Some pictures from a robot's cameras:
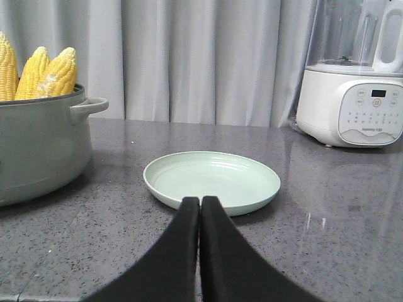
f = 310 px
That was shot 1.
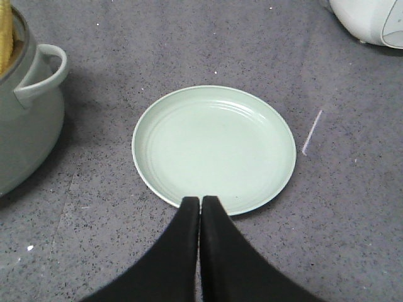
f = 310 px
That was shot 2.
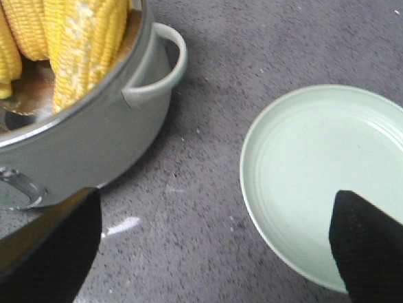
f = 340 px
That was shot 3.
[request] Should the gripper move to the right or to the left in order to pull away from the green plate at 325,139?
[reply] Left.
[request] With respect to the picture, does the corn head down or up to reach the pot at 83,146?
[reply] Down.
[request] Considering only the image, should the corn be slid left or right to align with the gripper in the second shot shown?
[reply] Right.
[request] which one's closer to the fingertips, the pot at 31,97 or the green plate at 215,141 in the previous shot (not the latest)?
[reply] The pot.
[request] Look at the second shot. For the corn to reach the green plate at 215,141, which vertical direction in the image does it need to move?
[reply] Down.
